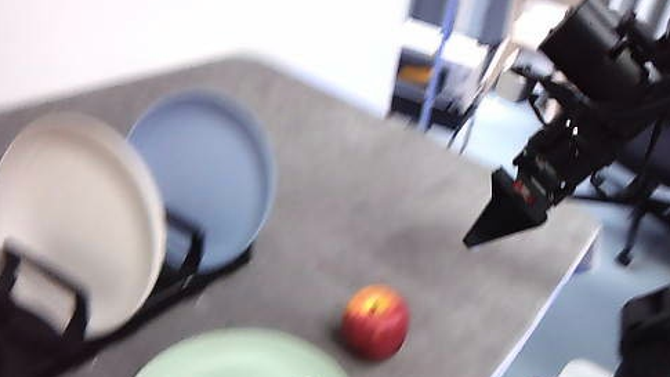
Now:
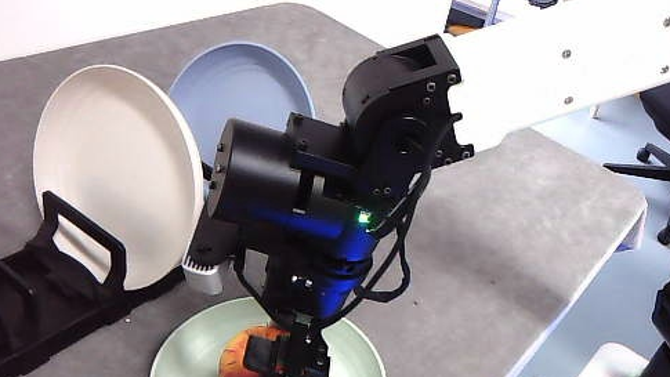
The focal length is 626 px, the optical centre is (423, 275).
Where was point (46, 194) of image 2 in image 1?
[7, 243]
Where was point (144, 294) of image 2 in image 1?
[109, 337]
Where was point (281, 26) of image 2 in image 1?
[234, 77]
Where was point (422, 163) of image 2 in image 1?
moved
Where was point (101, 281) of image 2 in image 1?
[61, 329]
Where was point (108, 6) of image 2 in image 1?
[62, 60]
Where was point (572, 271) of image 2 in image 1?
[534, 293]
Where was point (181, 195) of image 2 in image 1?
[143, 237]
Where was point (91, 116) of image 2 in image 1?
[50, 165]
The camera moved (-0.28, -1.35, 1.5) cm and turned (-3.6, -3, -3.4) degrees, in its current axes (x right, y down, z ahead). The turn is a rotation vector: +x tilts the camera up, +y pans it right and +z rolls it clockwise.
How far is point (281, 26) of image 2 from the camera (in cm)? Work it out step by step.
In image 1: (234, 77)
Lens distortion: small
Corrected for the turn = (234, 77) rotated by (3.6, 3, 3.4) degrees = (279, 26)
Disparity in x = 279 − 281 = -2 px, too small to triangulate
Depth ≈ 112.2 cm
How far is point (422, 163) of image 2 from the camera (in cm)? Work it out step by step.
In image 1: it moved, so can't triangulate
Depth ≈ 36.7 cm
